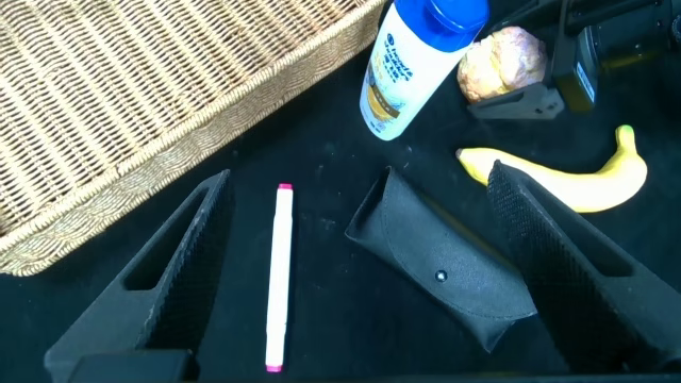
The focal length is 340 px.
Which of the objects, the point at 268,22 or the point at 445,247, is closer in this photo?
the point at 445,247

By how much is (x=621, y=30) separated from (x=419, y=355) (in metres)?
0.302

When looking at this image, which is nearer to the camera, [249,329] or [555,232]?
[555,232]

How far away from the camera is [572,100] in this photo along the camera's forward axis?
0.263 m

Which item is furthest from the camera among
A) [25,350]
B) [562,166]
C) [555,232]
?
[562,166]

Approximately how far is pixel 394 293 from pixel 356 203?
85 millimetres

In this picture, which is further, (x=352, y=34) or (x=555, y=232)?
(x=352, y=34)

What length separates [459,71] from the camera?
33.6 cm

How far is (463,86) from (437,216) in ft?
0.456

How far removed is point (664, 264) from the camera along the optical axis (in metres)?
0.328

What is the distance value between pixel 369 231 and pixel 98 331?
0.239 metres

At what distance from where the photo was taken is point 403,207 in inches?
11.01

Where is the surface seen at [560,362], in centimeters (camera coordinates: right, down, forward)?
(20.0, 15.2, 30.0)

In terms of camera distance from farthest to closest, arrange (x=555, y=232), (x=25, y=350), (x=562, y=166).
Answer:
(x=562, y=166)
(x=25, y=350)
(x=555, y=232)

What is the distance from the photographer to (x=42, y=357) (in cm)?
26.6

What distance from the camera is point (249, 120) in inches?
12.03

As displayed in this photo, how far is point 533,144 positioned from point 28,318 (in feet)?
1.553

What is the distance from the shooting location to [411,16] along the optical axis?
0.187 m

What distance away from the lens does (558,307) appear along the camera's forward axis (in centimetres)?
8.5

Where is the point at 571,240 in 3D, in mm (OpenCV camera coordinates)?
(58, 12, 83)

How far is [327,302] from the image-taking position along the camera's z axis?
0.964ft

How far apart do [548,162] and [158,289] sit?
0.369m

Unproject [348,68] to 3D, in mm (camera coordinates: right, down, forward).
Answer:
(15, -121, 341)
